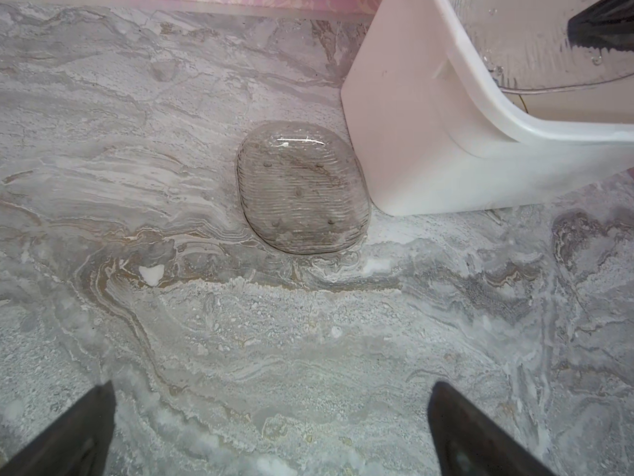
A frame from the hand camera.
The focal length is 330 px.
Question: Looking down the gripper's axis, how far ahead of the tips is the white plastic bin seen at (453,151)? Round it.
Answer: 19 centimeters

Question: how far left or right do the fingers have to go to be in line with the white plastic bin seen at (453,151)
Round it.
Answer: right by 15 centimeters

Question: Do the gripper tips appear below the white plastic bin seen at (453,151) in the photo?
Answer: yes

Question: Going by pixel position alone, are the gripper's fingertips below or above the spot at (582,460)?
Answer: above

